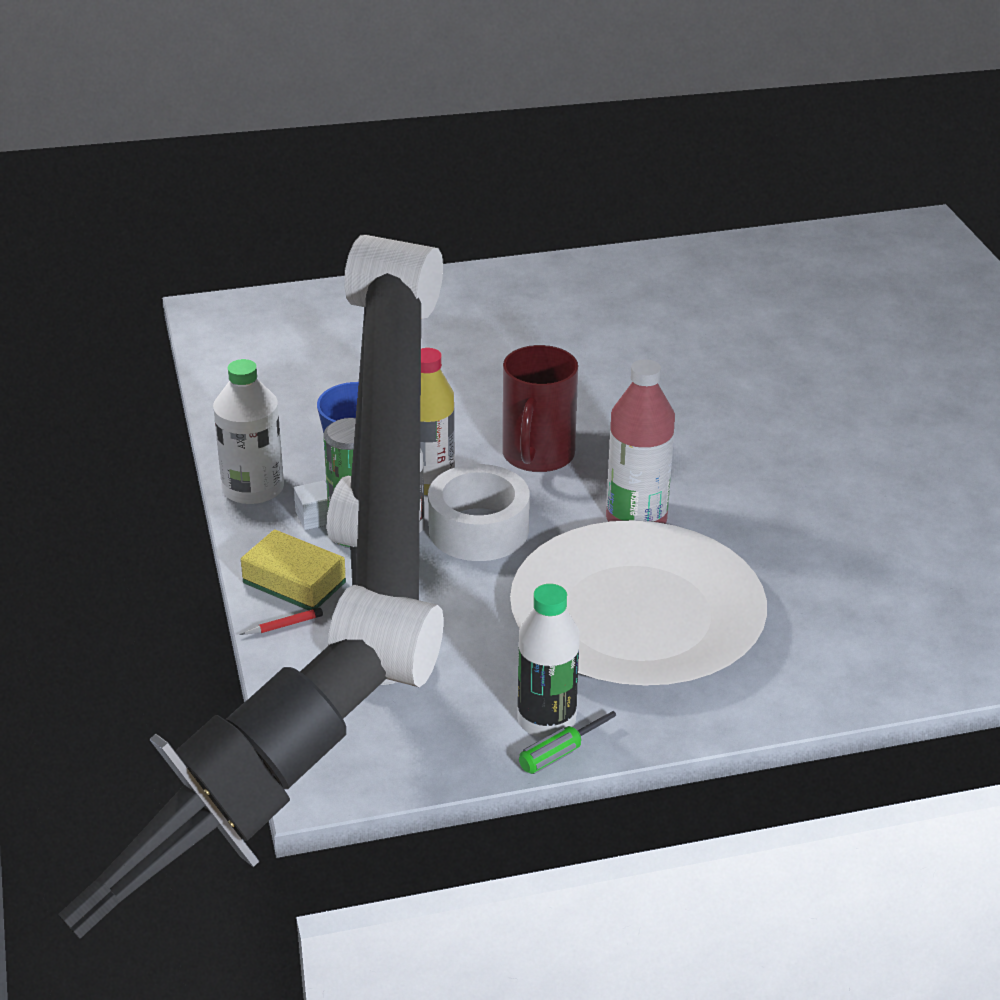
Give me the range from the camera to the plate seen at (648, 600).
Answer: 1.86 metres.
What is the distance between the camera and the cube seen at (311, 504)?
Answer: 1.93 metres.
From the camera's point of view, is the pen seen at (285, 621) more than 0.91 metres away? (yes/no)
Answer: Yes.
